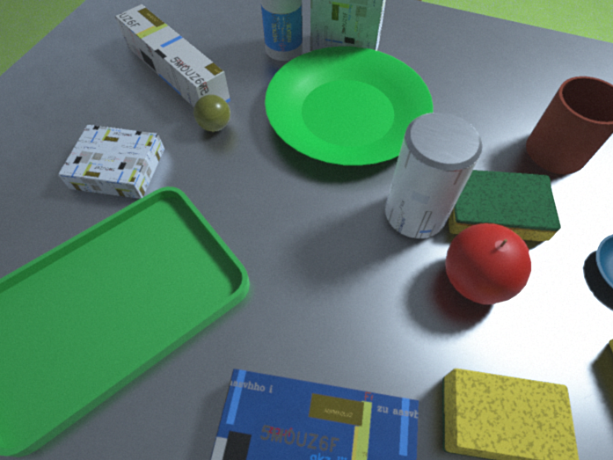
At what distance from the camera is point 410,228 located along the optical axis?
0.433 metres

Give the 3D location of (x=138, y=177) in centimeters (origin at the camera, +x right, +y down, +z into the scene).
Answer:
(-17.8, -5.6, 46.2)

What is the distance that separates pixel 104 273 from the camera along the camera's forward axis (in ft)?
1.412

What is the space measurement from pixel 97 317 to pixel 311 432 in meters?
0.224

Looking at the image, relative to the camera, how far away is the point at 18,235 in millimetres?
456

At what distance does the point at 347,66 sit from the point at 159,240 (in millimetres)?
334

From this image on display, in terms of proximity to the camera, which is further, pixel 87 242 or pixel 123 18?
pixel 123 18

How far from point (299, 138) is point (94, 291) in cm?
26.9

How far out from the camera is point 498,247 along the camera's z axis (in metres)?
0.367

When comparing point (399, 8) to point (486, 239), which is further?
point (399, 8)

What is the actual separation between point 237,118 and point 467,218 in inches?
11.87

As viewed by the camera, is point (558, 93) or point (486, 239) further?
point (558, 93)

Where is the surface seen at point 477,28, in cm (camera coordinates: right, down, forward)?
(25.8, -30.3, 63.2)

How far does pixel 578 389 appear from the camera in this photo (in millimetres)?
374

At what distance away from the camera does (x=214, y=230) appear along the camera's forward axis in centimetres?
43.9

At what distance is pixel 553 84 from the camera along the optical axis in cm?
57.0

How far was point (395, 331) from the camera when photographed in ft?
1.318
